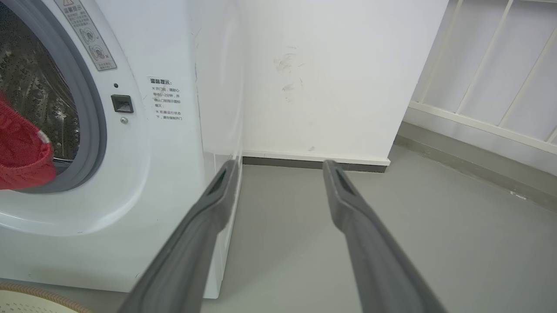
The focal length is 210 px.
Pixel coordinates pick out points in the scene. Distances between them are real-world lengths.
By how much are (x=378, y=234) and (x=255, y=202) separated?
771mm

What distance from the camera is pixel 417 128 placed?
1426mm

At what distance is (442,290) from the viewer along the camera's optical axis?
0.560 m

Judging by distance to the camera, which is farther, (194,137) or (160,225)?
(160,225)

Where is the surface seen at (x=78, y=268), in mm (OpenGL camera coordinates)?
(-419, -241, -431)

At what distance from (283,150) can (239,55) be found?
497mm

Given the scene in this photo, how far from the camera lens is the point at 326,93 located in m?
0.859

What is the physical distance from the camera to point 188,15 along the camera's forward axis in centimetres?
20.8

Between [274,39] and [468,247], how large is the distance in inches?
38.13

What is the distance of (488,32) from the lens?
3.466 feet

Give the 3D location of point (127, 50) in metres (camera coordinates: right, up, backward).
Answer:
(-0.156, 0.108, -0.220)

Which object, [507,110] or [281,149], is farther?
[507,110]

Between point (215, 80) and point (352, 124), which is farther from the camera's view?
point (352, 124)

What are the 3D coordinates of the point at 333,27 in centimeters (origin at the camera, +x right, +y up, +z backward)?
(19.5, 44.1, -74.1)

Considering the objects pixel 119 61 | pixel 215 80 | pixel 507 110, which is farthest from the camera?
pixel 507 110

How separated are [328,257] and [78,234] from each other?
23.58 inches

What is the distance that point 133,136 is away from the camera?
0.293 meters

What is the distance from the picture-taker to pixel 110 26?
21.0 centimetres

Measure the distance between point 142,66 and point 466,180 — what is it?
1.364 metres

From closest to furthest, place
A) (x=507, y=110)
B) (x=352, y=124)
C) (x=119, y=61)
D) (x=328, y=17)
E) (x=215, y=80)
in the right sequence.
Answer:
(x=119, y=61)
(x=215, y=80)
(x=328, y=17)
(x=352, y=124)
(x=507, y=110)

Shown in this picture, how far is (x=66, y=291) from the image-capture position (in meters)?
0.482

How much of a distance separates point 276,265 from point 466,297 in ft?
1.695

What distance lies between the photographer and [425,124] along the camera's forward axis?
1429 millimetres
